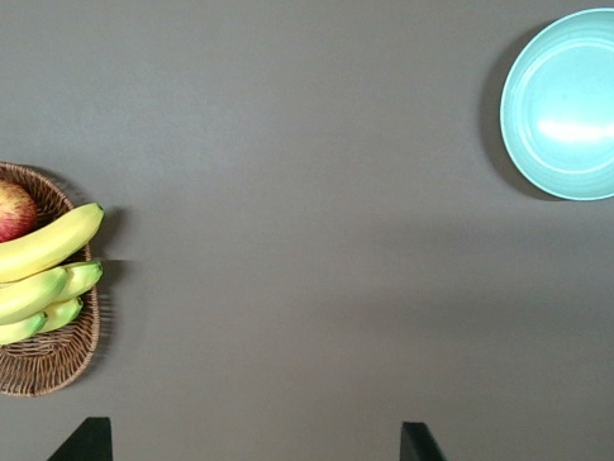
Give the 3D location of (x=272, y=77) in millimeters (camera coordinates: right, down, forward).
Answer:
(-39, -170, 560)

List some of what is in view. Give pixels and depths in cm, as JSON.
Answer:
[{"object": "plate", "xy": [595, 103], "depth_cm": 56.2}]

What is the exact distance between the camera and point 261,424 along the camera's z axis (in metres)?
0.604

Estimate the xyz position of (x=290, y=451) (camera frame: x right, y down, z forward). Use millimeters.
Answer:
(-21, 283, 608)

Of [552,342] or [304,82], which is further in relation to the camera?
[552,342]

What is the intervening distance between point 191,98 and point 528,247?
42.6cm

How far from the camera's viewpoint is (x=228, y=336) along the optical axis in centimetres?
59.1

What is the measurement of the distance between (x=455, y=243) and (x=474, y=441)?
25.5cm

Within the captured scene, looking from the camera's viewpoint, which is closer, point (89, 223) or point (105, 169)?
point (89, 223)

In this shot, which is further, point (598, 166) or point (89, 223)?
point (598, 166)

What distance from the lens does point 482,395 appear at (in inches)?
23.76

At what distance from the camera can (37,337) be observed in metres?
0.579

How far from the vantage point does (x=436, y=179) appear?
574 millimetres

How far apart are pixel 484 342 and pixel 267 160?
1.116ft

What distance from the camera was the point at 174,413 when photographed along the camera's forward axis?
602mm

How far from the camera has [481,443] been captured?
0.610m

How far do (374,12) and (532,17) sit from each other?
6.77 inches

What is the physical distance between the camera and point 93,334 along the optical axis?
557 millimetres
